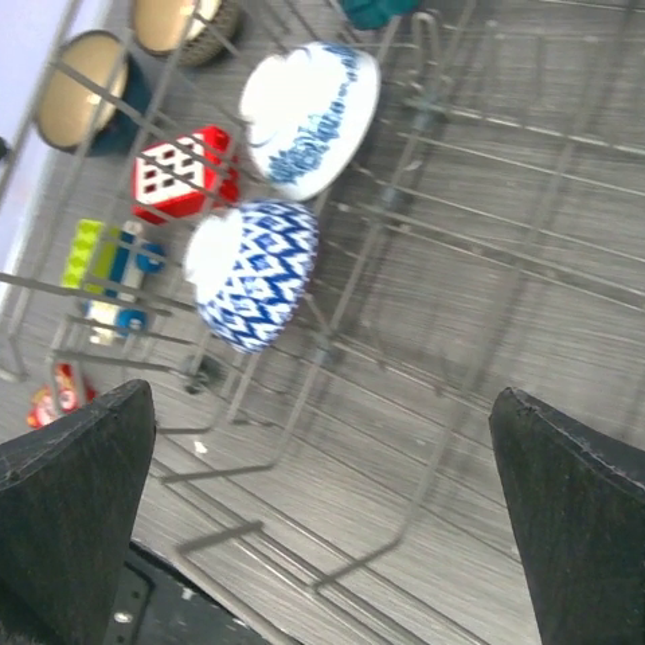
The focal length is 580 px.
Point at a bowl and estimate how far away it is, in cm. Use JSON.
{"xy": [309, 97], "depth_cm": 37.0}
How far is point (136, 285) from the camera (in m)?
0.554
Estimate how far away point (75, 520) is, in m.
0.104
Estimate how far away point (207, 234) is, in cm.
39.1
